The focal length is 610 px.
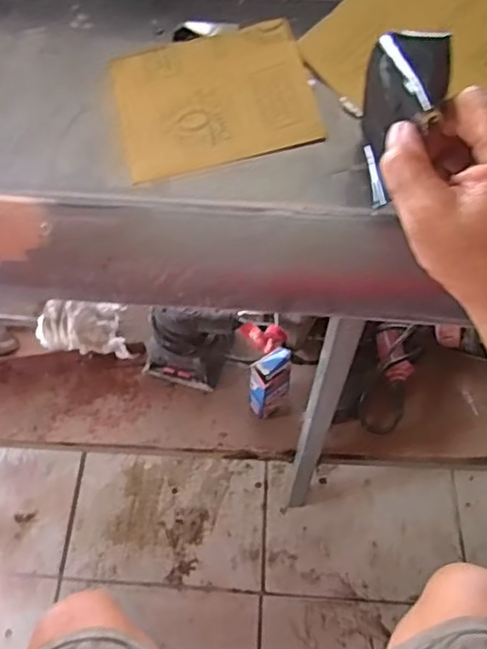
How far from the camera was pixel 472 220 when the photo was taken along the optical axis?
31.7cm

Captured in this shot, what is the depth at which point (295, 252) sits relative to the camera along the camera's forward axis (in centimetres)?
39.5

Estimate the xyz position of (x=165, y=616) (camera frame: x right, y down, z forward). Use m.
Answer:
(-0.110, 0.415, 0.848)

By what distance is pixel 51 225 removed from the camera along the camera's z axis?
0.400 metres

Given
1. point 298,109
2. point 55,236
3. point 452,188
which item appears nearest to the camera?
point 452,188

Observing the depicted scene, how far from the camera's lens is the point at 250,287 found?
0.404 meters

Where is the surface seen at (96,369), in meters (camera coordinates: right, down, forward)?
(-0.218, 0.067, 0.894)

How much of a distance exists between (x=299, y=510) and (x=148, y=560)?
24.0cm

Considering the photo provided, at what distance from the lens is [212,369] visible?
0.865 m

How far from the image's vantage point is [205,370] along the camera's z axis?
86.2cm

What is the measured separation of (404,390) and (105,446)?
433 mm

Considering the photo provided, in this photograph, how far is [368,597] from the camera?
86.2 cm

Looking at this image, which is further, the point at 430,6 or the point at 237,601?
the point at 237,601

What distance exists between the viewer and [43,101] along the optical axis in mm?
464

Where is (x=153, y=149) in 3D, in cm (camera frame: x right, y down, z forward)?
(-6.4, -12.5, 43.7)

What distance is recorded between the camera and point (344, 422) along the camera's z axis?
839 mm

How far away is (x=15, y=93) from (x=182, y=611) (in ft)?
2.322

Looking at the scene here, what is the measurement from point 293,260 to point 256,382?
0.396m

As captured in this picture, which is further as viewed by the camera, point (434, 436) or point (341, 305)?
point (434, 436)

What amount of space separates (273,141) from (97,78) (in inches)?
5.80

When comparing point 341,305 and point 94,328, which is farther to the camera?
point 94,328

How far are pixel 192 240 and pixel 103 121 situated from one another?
0.428ft

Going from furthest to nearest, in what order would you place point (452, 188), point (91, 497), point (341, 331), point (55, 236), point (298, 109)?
point (91, 497)
point (341, 331)
point (298, 109)
point (55, 236)
point (452, 188)
